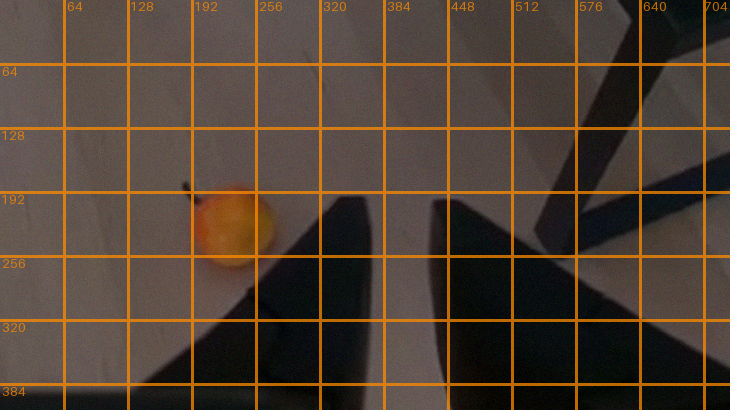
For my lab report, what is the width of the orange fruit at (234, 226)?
3.3 cm
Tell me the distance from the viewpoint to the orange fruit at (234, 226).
30.3 cm
